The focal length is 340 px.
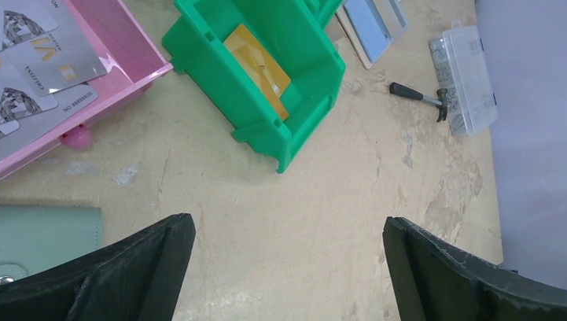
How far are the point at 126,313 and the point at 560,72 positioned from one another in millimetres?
911

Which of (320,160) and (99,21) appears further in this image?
(320,160)

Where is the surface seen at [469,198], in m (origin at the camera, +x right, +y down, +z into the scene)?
(0.386, 0.079, 0.674)

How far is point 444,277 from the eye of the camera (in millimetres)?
83

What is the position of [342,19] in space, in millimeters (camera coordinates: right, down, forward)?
(85, -203, 484)

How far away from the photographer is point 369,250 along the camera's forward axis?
47.6cm

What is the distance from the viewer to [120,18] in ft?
0.82

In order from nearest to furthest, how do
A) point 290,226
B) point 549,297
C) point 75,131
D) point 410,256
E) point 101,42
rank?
point 549,297, point 410,256, point 75,131, point 101,42, point 290,226

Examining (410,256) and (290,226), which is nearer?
(410,256)

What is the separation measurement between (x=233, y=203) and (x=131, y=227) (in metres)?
0.10

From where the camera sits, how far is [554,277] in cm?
70.6

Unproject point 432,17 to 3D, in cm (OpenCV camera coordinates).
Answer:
(29.3, -28.0, 64.9)

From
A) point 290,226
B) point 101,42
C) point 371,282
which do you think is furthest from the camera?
point 371,282

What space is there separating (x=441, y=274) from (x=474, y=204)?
0.70 meters

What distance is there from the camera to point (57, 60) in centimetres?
27.4

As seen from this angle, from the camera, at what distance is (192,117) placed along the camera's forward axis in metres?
0.34

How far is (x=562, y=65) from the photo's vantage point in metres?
0.69

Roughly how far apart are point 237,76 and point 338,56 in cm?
12.8

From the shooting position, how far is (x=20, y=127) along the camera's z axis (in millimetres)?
257

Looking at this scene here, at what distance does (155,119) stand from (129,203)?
0.256 ft

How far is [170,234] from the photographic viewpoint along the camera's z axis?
124 millimetres

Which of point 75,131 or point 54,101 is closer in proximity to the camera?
point 75,131

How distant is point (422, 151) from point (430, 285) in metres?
0.54
